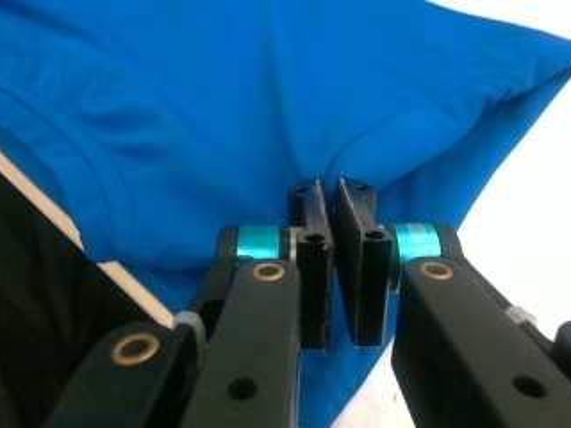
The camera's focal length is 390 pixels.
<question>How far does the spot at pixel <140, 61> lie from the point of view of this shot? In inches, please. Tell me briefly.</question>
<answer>Measured from the camera, the spot at pixel <140, 61> is 7.7 in away.</answer>
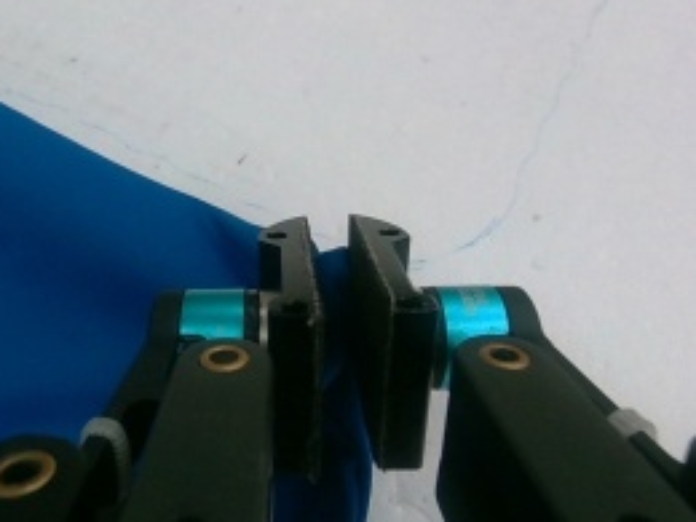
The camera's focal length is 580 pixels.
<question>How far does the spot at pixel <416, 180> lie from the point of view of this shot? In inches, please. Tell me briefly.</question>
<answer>Measured from the camera, the spot at pixel <416, 180> is 6.9 in away.</answer>
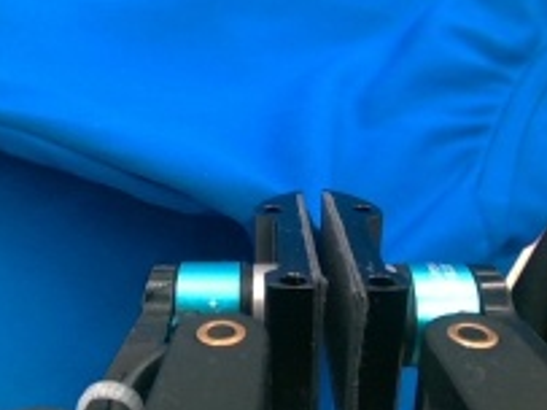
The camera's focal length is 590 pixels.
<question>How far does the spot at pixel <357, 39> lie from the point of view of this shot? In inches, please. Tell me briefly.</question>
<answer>Measured from the camera, the spot at pixel <357, 39> is 7.9 in away.</answer>
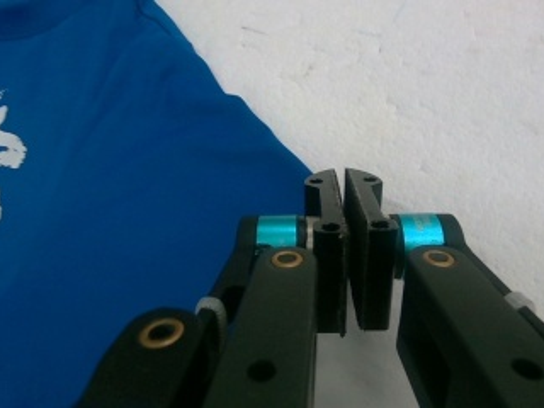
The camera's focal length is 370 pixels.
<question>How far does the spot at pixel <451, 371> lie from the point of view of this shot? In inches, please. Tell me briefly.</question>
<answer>Measured from the camera, the spot at pixel <451, 371> is 2.1 in away.</answer>
